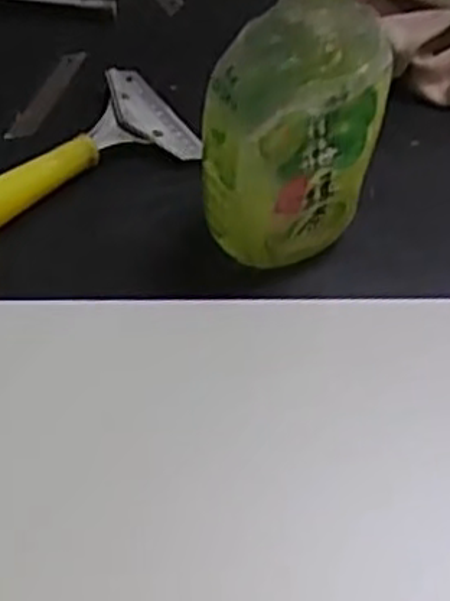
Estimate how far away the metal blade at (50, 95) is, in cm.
65.3
